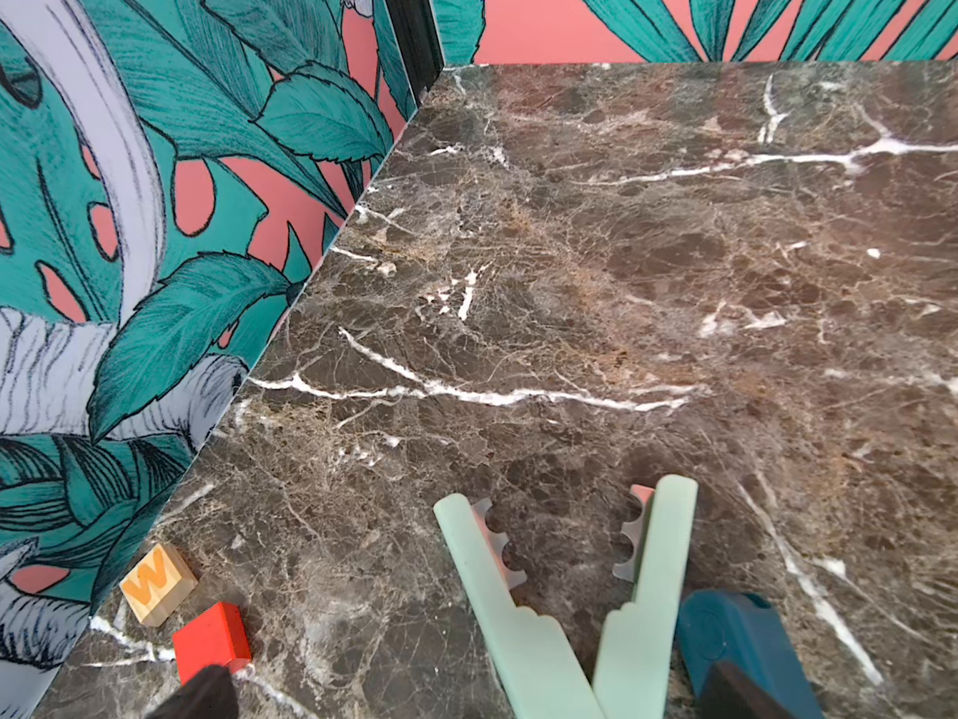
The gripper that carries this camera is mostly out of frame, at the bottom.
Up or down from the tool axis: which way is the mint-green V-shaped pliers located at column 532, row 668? Down.
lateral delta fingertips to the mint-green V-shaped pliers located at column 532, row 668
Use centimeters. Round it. Right: 3 centimeters.
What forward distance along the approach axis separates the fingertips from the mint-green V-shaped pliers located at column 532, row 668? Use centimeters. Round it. 7 centimeters.
